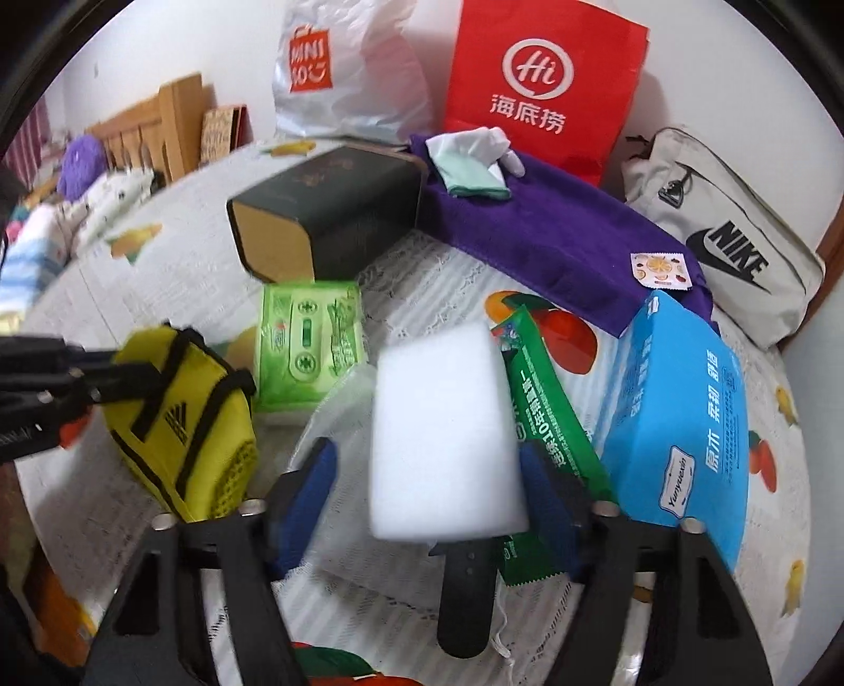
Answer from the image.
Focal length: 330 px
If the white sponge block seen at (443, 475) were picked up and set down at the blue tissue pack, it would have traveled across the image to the right.
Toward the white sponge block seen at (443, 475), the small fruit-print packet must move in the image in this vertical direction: down.
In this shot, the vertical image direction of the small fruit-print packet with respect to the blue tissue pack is up.
